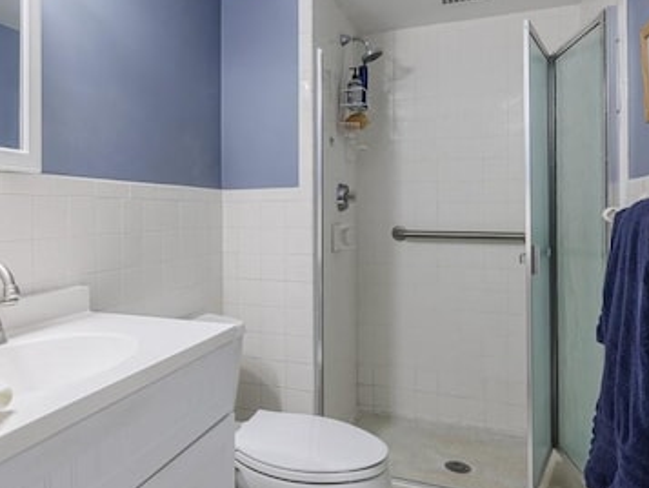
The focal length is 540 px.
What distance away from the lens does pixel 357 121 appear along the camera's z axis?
244 cm

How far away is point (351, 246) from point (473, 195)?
0.67 metres

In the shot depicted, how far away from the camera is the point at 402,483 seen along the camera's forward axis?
6.87ft

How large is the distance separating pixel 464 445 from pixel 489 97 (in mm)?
1641

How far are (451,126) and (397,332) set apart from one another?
108 cm

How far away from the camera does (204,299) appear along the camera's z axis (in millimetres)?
2088

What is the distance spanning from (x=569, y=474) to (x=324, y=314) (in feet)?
3.61

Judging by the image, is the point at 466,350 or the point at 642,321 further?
the point at 466,350

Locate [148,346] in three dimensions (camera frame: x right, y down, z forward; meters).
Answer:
(-0.35, 0.20, 1.03)

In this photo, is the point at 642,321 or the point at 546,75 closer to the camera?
the point at 642,321

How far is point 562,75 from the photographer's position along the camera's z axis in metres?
2.15

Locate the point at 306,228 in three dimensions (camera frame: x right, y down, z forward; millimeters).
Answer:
(-79, -64, 2140)

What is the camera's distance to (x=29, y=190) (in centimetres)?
125

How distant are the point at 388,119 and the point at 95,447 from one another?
93.1 inches

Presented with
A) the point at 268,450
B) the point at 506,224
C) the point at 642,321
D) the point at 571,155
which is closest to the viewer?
the point at 642,321

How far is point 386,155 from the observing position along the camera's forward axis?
9.40 ft

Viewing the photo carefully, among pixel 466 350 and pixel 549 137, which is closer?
pixel 549 137

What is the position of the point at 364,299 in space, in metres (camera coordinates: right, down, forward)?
(0.20, 0.29, 2.92)

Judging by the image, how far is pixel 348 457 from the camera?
1.52 metres

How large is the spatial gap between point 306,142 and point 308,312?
0.67m

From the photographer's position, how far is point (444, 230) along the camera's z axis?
2796 millimetres

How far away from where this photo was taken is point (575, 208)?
2.10 meters

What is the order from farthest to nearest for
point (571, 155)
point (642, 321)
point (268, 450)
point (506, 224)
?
point (506, 224)
point (571, 155)
point (268, 450)
point (642, 321)
